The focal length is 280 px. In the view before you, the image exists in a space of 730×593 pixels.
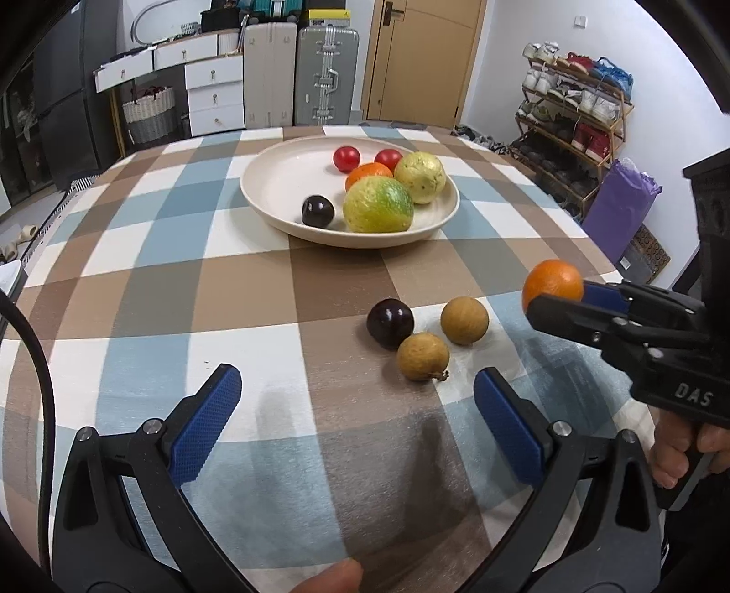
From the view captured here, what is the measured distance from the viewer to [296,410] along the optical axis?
0.124 m

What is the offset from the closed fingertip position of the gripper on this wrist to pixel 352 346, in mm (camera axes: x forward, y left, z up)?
(21, 3, 2)

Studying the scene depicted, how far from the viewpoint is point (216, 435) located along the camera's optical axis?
8.0cm

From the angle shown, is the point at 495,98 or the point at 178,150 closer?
the point at 178,150

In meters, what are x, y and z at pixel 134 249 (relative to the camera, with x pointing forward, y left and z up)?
(0.181, 0.189, 0.031)

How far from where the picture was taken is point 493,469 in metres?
0.108

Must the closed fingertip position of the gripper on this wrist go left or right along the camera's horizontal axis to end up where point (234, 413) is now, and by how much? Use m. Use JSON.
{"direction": "left", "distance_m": 0.059}

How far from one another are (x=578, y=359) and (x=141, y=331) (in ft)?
0.994

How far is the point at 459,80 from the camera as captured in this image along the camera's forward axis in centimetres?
182.4

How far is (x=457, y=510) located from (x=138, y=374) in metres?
0.182

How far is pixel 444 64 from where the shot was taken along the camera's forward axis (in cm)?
169.8

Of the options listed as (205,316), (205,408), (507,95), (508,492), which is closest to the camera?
(205,408)

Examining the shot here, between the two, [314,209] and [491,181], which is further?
[491,181]

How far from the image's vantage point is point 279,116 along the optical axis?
140.2 cm

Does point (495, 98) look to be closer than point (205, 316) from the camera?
No

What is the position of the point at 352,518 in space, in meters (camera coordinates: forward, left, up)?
(0.091, 0.002, -0.101)

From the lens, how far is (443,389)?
139 mm

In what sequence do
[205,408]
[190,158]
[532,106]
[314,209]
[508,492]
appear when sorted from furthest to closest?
1. [532,106]
2. [190,158]
3. [314,209]
4. [508,492]
5. [205,408]

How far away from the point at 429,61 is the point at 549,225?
2246mm

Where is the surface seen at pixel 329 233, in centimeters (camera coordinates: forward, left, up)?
(17.0, 1.7, 3.3)

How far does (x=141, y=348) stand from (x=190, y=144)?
354mm

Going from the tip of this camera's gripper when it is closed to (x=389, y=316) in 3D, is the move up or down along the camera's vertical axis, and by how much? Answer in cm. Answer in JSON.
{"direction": "up", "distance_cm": 1.9}

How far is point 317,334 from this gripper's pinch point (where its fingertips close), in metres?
0.034

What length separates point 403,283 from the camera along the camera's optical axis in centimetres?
18.8

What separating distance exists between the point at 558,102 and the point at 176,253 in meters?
1.706

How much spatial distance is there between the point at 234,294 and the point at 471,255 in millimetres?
182

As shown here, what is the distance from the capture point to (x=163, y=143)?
124.5 centimetres
